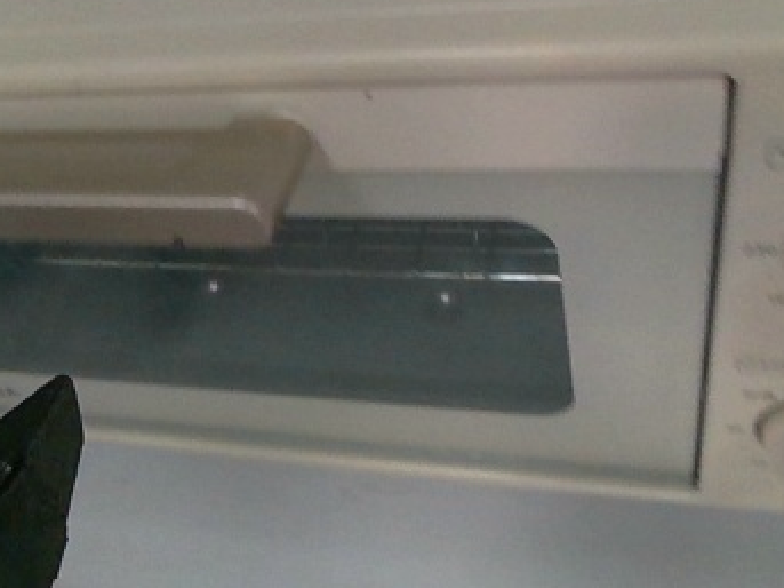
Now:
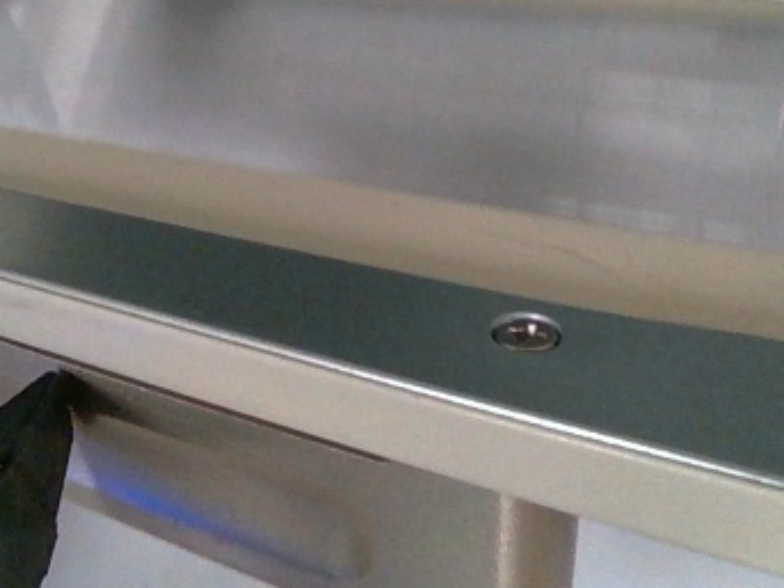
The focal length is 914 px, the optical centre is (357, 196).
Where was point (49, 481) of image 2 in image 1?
on the gripper
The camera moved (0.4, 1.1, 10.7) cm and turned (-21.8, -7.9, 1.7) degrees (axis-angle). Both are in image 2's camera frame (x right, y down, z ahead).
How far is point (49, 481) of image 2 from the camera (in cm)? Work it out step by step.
In image 1: it moves with the camera, so can't triangulate
Depth: about 9.2 cm
